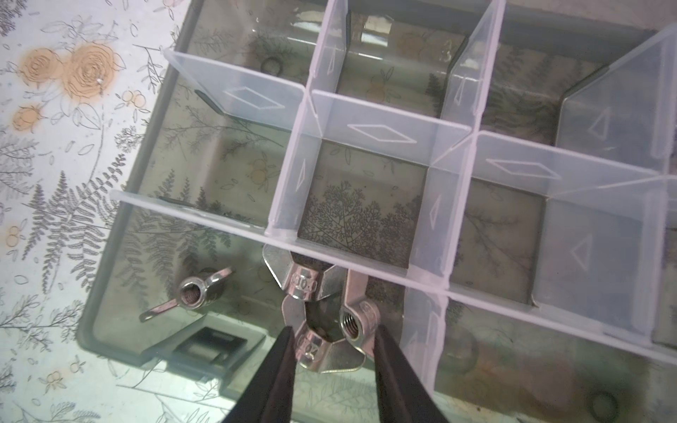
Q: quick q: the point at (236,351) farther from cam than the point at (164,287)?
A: no
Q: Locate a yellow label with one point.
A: I can't answer that: there isn't a yellow label in the photo.
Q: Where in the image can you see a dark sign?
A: I can't spot any dark sign.
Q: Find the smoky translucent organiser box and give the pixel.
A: (381,131)
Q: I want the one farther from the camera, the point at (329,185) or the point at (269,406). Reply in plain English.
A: Comparing the point at (269,406) and the point at (329,185), the more distant object is the point at (329,185).
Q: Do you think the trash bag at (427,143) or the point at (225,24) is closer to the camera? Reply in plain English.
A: This photo doesn't show any trash bag.
